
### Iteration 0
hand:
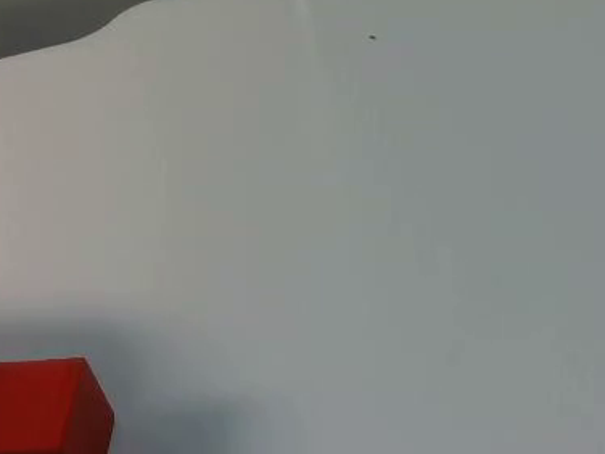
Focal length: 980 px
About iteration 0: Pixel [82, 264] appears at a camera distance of 572 millimetres.
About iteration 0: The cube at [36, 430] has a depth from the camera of 431 millimetres.

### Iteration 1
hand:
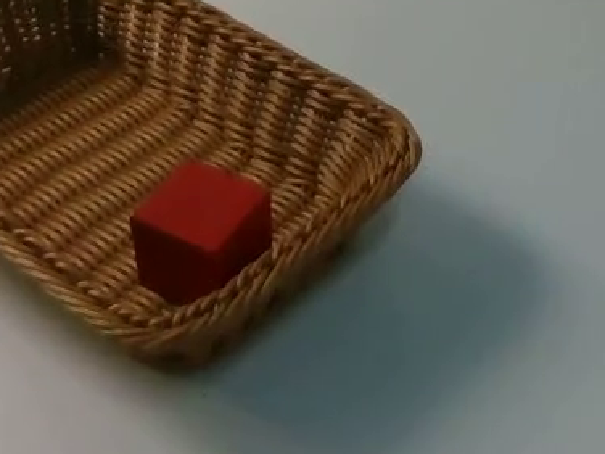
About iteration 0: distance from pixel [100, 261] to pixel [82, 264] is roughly 10 millimetres
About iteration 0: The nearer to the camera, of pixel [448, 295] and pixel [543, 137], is pixel [448, 295].
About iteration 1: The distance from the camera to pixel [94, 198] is 555 millimetres.
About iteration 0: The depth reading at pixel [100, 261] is 572 millimetres.
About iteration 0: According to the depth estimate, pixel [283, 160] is 611 millimetres from the camera.
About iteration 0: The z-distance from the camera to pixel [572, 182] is 556 millimetres.
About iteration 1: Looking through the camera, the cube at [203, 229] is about 461 millimetres away.
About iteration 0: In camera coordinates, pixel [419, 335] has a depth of 493 millimetres.
